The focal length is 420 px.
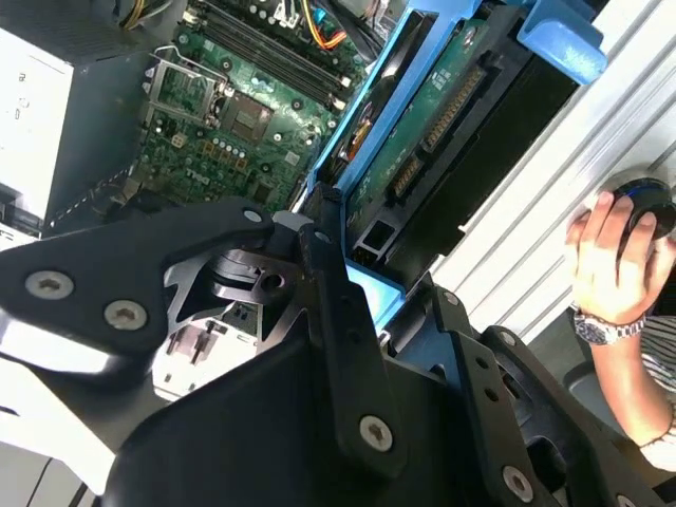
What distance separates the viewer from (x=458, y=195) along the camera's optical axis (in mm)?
121

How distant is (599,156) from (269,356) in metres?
0.472

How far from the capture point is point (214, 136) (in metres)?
0.428

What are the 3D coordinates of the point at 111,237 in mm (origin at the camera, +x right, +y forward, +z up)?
(-43, 80, 3)

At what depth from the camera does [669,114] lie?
0.407 metres

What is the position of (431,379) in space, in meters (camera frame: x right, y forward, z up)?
(0.021, 0.091, -0.028)

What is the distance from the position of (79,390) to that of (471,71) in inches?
4.39

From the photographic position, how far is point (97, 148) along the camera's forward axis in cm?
36.0

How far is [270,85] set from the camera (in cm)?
39.9

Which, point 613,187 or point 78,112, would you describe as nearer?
point 78,112

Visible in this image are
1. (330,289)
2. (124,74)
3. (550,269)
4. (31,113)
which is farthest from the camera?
(550,269)

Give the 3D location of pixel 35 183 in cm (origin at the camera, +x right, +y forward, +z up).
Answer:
(-22.6, 31.2, 5.1)

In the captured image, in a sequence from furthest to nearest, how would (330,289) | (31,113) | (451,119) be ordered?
1. (31,113)
2. (451,119)
3. (330,289)

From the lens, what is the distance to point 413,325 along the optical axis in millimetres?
125

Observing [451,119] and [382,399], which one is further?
[451,119]

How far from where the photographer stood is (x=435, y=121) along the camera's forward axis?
117 millimetres

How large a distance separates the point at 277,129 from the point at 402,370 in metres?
0.371

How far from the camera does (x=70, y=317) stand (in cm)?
6.2

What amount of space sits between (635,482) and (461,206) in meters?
0.075

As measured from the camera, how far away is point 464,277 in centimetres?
52.1

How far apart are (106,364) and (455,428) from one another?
62mm

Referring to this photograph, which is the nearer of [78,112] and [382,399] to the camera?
[382,399]

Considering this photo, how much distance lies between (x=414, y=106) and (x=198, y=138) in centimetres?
34.7
